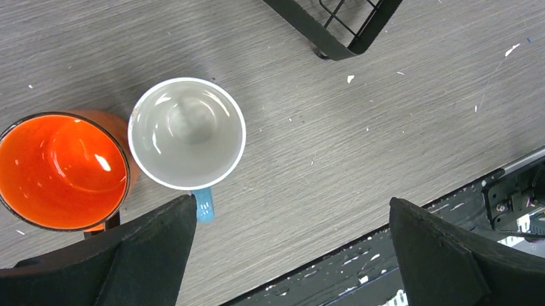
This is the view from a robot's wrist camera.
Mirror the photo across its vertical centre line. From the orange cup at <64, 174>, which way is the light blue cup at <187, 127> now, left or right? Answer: left
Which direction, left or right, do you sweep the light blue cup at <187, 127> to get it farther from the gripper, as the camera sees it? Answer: left
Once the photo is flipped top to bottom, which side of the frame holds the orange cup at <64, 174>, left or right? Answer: left
